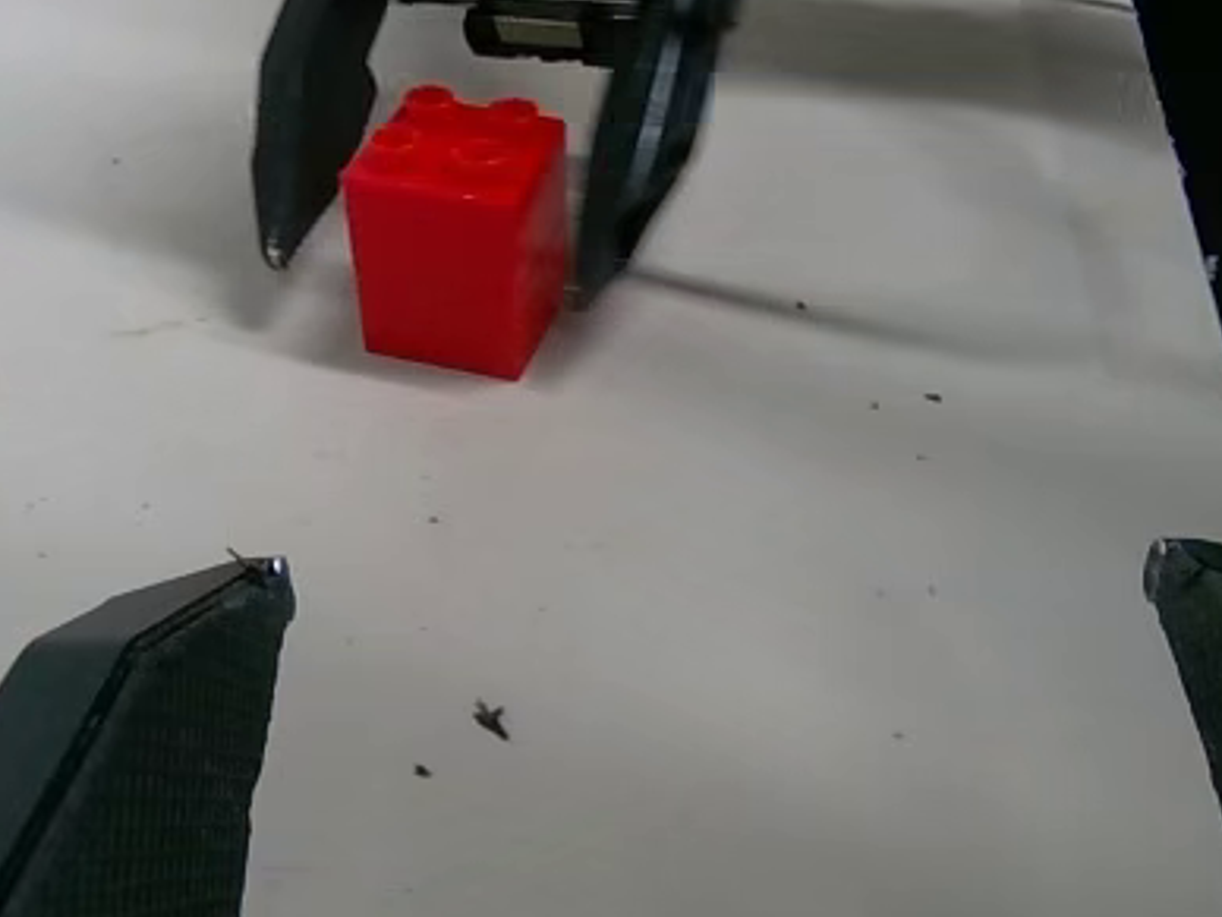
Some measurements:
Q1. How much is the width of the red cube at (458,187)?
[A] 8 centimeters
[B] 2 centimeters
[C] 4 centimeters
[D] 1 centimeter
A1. C

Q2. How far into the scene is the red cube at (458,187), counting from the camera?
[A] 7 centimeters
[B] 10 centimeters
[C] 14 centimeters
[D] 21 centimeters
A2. D

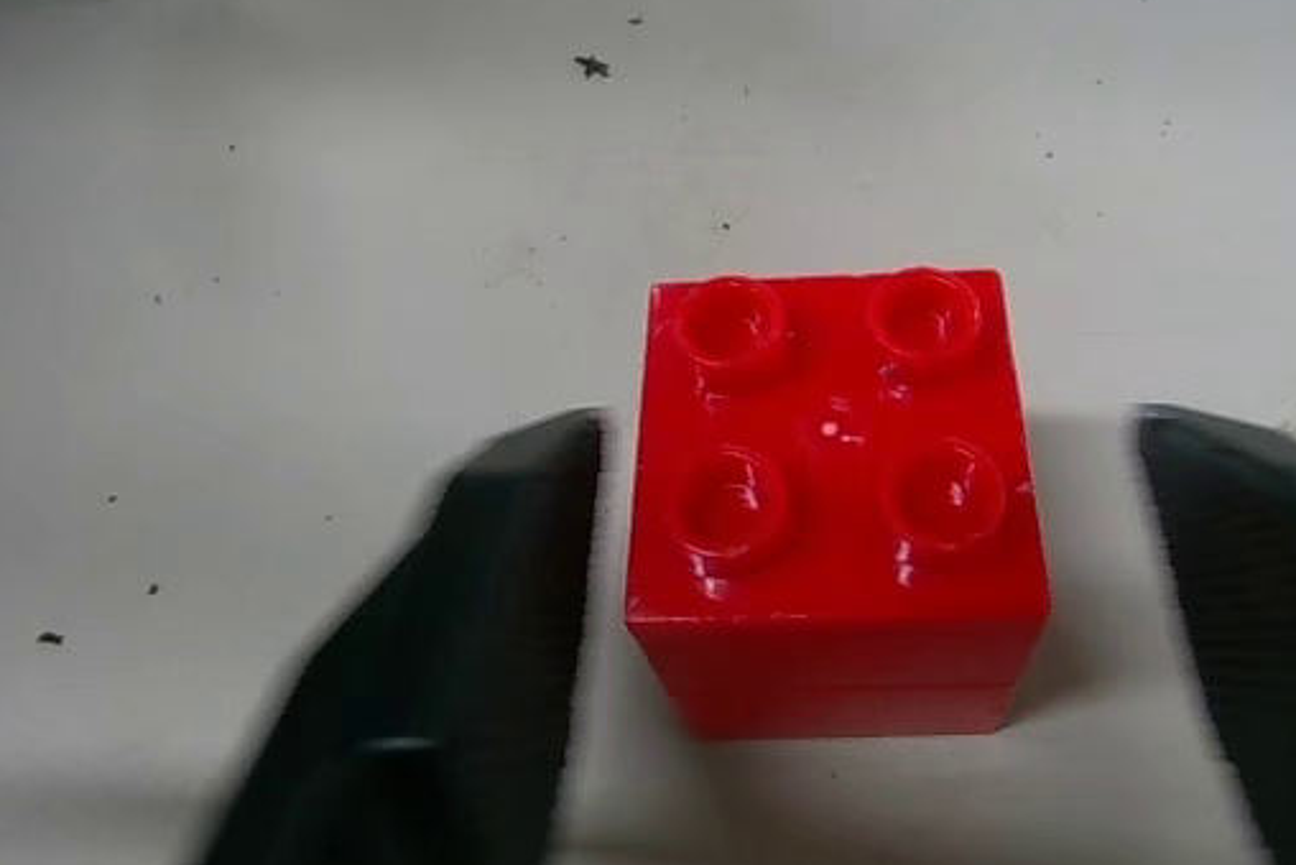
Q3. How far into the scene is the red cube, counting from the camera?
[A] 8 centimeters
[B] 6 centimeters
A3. A

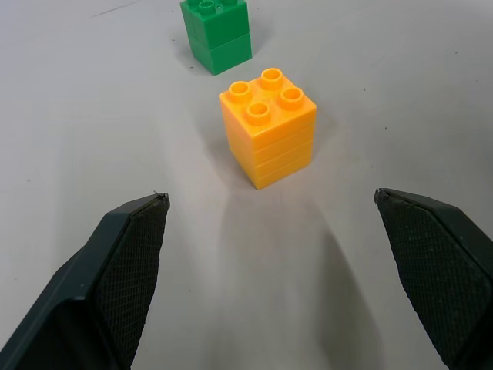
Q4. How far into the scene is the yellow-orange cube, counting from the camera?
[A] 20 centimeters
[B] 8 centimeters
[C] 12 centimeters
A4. C

